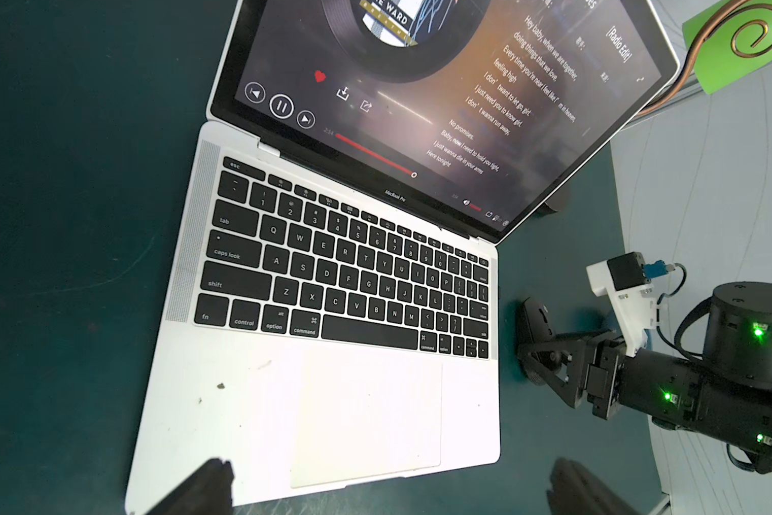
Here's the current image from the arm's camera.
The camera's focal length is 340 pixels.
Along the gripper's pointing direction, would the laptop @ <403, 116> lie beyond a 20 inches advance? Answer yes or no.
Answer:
No
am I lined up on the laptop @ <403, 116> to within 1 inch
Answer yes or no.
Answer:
No
